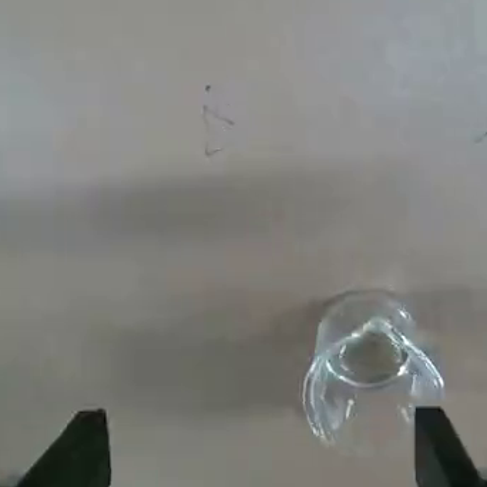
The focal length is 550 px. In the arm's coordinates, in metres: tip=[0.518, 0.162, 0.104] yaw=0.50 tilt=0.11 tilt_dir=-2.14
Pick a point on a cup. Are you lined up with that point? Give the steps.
Cup: at (370, 369)
Spot straight below the gripper: (299, 303)
Offset right in the image ≈ 0.033 m
Offset up in the image ≈ -0.032 m
Image right, in the arm's axes = (cos(yaw), sin(yaw)) = (cos(0.50), sin(0.50)) = (0.878, 0.479)
Image up, in the arm's axes = (-sin(yaw), cos(yaw)) = (-0.479, 0.878)
Move = offset right * image right + offset up * image up = 0.033 * (0.878, 0.479) + (-0.032) * (-0.479, 0.878) = (0.044, -0.012) m
New position = tip + move = (0.518, 0.162) + (0.044, -0.012) = (0.562, 0.150) m
Length of the move = sqrt(0.044^2 + (-0.012)^2) = 0.046 m
Lined up (within 0.02 m)? 0.046 >= 0.02, so no
